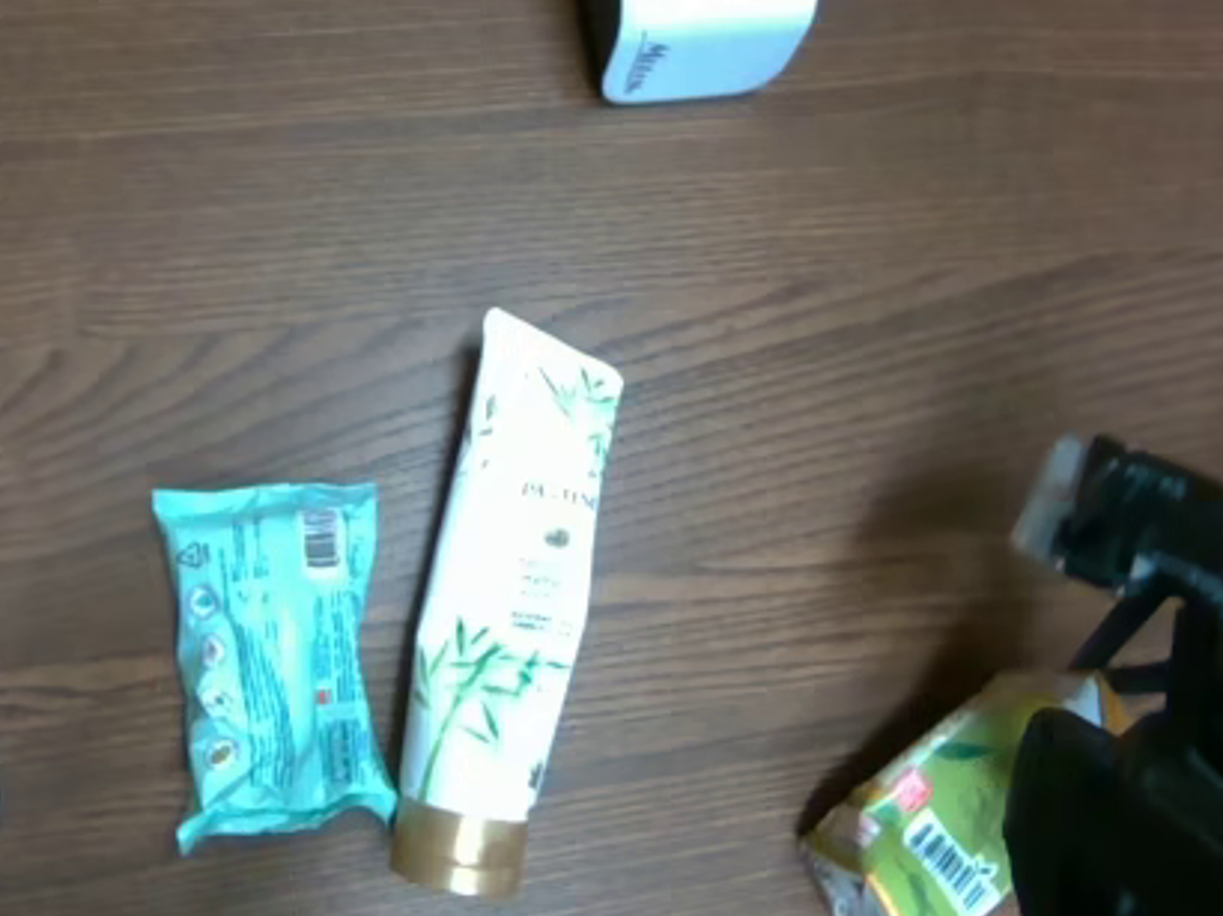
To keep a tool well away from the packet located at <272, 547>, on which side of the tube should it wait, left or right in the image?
right
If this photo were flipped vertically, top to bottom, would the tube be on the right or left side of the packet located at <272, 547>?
right
